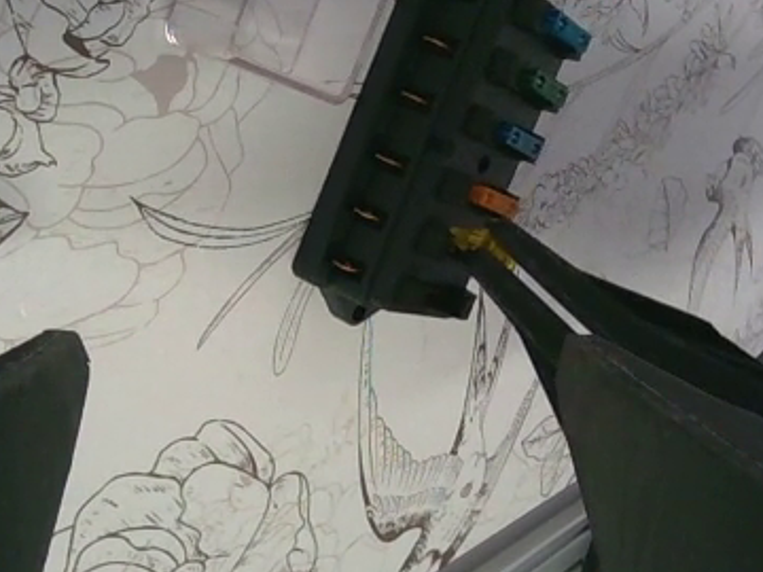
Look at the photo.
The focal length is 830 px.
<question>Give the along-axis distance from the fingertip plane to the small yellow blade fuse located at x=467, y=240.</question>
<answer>I'd say 5.9 centimetres.</answer>
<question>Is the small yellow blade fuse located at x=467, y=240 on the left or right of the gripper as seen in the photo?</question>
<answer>Going by the photo, right.</answer>
